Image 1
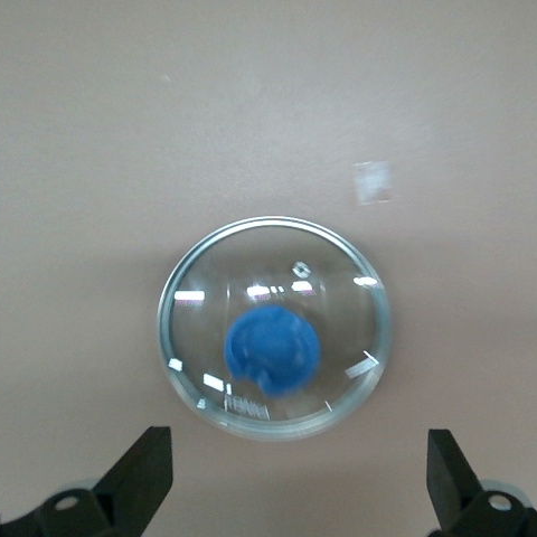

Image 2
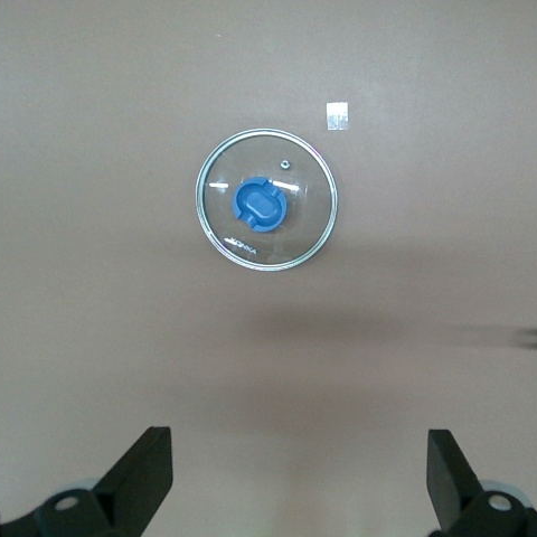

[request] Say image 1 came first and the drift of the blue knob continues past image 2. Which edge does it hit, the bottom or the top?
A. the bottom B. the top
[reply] B. the top
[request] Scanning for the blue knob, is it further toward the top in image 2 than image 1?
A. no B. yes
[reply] B. yes
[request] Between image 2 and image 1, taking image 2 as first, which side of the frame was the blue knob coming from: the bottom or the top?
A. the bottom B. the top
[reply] B. the top
